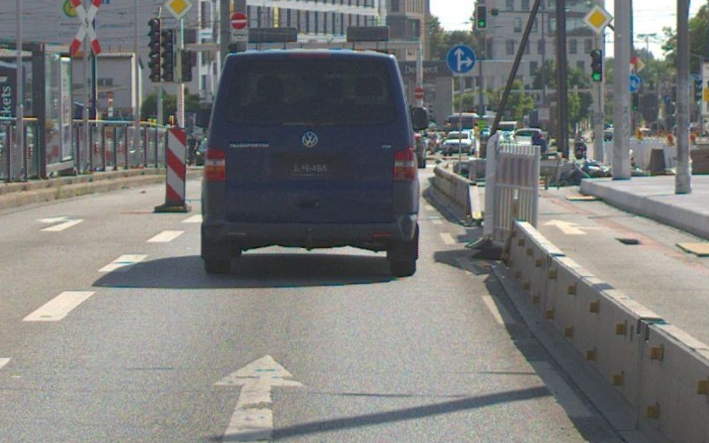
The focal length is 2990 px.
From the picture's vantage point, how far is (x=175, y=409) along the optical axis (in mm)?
14651

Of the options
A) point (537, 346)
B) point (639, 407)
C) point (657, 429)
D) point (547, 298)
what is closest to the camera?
point (657, 429)

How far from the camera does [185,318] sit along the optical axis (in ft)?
67.1

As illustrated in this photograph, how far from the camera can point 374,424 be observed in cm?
1413

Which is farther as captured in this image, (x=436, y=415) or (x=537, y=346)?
(x=537, y=346)

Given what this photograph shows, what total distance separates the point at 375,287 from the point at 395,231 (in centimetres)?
60

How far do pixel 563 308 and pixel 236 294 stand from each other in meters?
3.65

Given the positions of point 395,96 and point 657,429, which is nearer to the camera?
point 657,429

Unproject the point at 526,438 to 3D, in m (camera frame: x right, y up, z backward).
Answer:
(0.78, -0.97, -13.60)

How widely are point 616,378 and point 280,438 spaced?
3.03m

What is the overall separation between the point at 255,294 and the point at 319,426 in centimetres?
910

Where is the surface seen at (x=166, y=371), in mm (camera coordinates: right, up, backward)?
(-1036, -822, -16516)

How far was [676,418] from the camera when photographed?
1274 centimetres

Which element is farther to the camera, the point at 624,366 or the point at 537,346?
the point at 537,346

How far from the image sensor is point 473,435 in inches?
533

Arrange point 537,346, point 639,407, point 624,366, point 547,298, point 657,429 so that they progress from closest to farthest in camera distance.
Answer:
point 657,429 → point 639,407 → point 624,366 → point 537,346 → point 547,298

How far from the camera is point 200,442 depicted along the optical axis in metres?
13.2

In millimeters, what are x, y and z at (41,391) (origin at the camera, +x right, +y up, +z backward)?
(-1617, -868, -15446)

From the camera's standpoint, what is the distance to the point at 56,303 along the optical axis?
21.9m

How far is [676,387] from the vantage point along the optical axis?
1287 cm

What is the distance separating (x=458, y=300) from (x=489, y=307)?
0.62 metres

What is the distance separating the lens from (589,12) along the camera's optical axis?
2988 inches

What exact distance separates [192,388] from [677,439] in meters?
3.62
